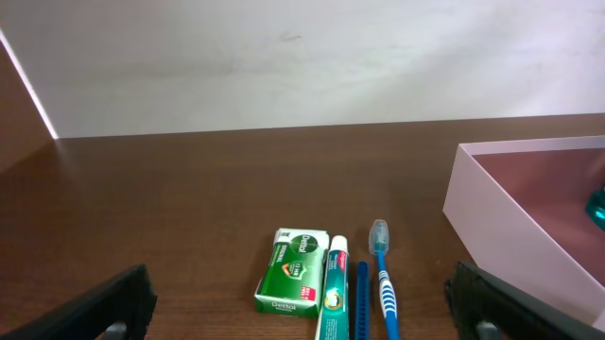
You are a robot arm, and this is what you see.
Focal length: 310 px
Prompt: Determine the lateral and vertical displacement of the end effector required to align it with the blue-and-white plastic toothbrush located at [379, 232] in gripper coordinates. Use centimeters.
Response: To line the gripper up with the blue-and-white plastic toothbrush located at [379, 232] in its own frame, it should move 8.1 centimeters right and 13.0 centimeters down.

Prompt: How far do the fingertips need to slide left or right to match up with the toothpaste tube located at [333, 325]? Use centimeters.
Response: Approximately 2.5 centimeters right.

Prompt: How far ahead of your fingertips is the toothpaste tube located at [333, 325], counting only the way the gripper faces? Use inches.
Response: It's 3.8 inches.

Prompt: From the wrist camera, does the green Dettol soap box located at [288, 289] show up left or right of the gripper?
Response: The answer is left.

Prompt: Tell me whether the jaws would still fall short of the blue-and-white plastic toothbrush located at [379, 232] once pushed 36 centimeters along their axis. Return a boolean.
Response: False

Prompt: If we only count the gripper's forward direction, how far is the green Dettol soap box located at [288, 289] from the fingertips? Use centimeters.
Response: Approximately 12.1 centimeters.

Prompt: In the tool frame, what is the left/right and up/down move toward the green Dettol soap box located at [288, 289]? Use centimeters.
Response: To center the green Dettol soap box located at [288, 289] on the tool axis, the gripper moves 1.2 centimeters left and 13.6 centimeters down.

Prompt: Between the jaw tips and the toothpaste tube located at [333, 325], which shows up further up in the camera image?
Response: The jaw tips are further up in the camera image.

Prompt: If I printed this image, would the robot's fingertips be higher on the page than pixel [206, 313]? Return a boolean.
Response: True.

